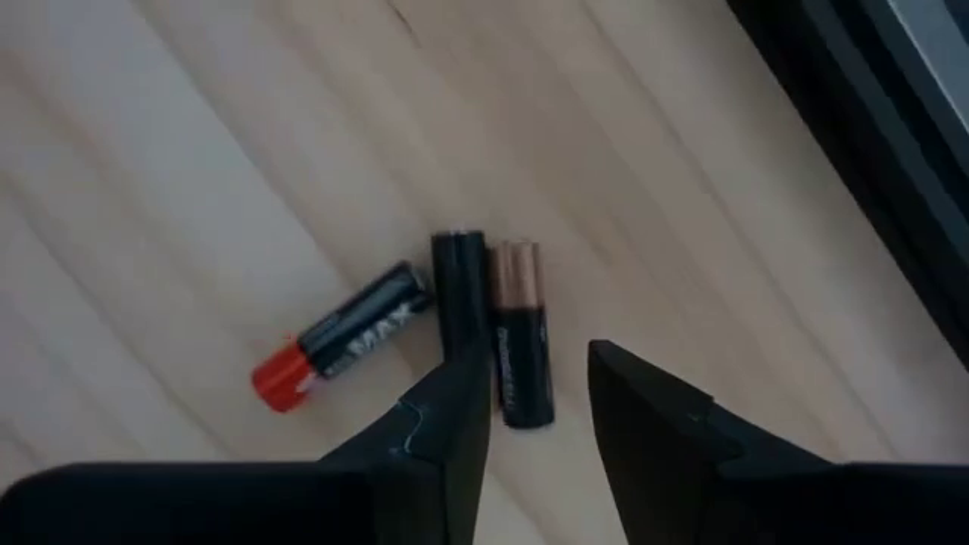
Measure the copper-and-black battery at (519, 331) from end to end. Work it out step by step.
Real size ≈ 4.8 cm
Edges: (511, 243), (528, 427)
Size in pixels = √((528 − 511)² + (427 − 243)²) = 185 px
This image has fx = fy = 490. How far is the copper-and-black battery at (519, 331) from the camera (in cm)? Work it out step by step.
Depth = focal length × real size ÷ size in pixels = 490 × 4.8 ÷ 185 = 12.7 cm
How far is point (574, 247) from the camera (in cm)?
13.9
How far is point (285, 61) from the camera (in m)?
0.130
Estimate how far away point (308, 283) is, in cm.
13.4
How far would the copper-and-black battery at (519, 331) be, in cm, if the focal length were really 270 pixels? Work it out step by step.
Depth = focal length × real size ÷ size in pixels = 270 × 4.8 ÷ 185 = 7.0 cm
